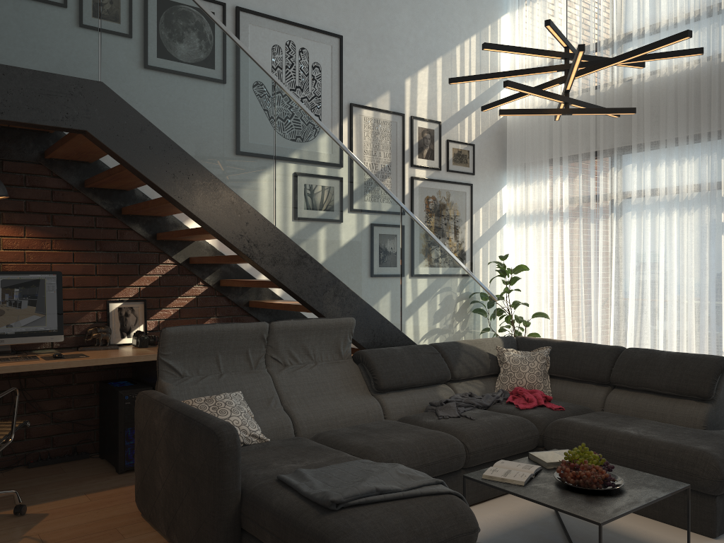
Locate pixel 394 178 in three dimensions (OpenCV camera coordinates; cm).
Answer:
(32, -90, 604)

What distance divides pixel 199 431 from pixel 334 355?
1.49 m

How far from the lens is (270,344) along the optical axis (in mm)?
3746

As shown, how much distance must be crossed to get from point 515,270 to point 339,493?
462cm

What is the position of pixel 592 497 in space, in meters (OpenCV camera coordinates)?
(0.96, 0.94, 2.60)

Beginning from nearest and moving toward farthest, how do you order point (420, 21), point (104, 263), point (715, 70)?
point (104, 263) → point (715, 70) → point (420, 21)

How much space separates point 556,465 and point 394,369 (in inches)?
51.5

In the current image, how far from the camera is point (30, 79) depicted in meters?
3.07

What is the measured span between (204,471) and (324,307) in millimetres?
1704

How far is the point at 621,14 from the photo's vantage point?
592 centimetres

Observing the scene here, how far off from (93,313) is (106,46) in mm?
1903

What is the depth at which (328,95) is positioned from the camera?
5.57 m

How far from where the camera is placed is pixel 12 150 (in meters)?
4.07

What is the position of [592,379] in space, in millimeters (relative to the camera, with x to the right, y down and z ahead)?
(1567, 732, 4256)

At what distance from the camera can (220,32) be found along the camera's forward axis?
372cm

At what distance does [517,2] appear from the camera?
688 cm

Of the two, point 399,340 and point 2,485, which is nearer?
point 2,485

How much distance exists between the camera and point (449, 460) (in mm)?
3234

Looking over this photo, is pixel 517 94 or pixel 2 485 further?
pixel 2 485

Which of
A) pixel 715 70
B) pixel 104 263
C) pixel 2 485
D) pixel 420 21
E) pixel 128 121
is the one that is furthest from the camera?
pixel 420 21

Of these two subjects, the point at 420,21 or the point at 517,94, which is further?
the point at 420,21

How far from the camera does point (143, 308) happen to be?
4.59 m

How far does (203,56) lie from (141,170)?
79 cm
